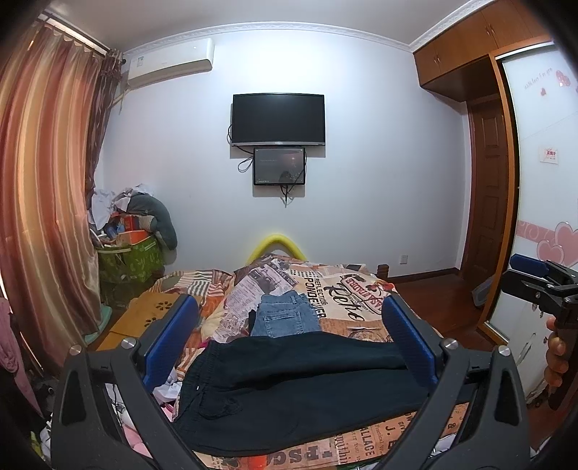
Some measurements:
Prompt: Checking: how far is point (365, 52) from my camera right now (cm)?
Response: 147.3 centimeters

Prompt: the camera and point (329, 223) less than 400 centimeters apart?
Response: yes

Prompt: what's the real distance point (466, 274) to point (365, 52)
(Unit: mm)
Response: 2569 millimeters

